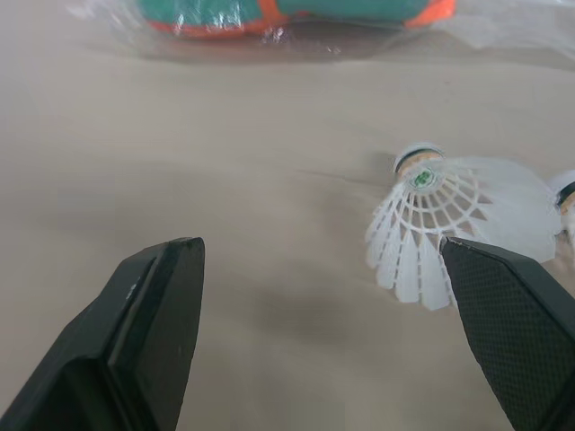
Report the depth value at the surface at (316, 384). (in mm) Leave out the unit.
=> 96
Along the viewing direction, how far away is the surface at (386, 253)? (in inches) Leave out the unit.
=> 5.6
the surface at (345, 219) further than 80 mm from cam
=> yes
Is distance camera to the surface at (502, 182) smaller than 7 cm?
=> no
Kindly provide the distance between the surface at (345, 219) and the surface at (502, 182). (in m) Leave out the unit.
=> 0.070
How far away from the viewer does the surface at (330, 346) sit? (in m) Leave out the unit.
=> 0.110
